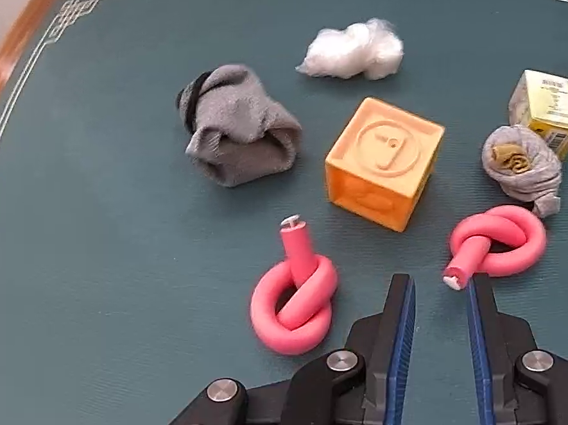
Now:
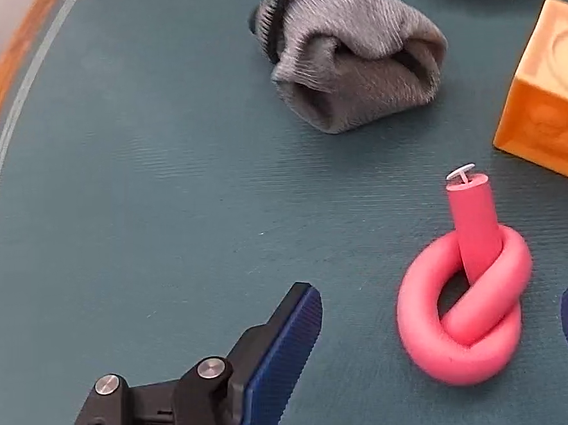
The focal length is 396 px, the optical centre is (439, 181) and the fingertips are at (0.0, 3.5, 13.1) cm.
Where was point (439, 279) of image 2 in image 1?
[277, 289]
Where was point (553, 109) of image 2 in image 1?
[356, 181]
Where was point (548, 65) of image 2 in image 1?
[352, 151]
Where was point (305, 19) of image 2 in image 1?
[205, 114]
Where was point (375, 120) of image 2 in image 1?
[254, 180]
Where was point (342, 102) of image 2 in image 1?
[230, 169]
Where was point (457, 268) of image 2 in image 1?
[289, 282]
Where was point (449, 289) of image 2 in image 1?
[284, 295]
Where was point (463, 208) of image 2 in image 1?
[290, 243]
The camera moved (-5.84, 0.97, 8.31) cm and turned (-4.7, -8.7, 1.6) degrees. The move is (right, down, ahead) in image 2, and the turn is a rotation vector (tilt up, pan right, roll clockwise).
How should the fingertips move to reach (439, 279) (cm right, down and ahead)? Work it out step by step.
Match in image 1: (277, 289)
Lens distortion: too large to triangulate
Depth ≈ 14.2 cm
Right of the camera = (x − centre x) × depth / focal length = (439 − 439) × 14.2 / 396 = 0.0 cm
Down from the camera = (y − centre y) × depth / focal length = (279 − 181) × 14.2 / 396 = 3.5 cm
From the fingertips = (right, down, depth) − fingertips = (0.0, 3.5, 14.2) − (0.0, 3.5, 13.1) = (0.0, 0.0, 1.1) cm
Would the fingertips close on that exact spot? maybe
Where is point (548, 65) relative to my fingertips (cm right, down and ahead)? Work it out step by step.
Match in image 1: (352, 151)
Lens distortion: small
Without the rotation = (352, 151) rotated by (4.7, 8.7, -1.6) degrees = (412, 121)
Parallax in x = 412 − 548 = -136 px
Pixels from centre = 412 − 439 = -27 px
Depth = (focal length × move right − pixels from centre × move ahead) / parallax = (396 × (-5.84) − (-27) × 8.31) / (-136) = (-2312.64 − (-224.37)) / (-136) = -2088.27 / (-136) = 15.4 cm
Right of the camera ≈ 4.5 cm
Down from the camera ≈ -4.8 cm
From the fingertips = (right, down, depth) − fingertips = (4.5, -4.8, 15.4) − (0.0, 3.5, 13.1) = (4.5, -8.3, 2.3) cm
Would the fingertips close on that exact spot? no
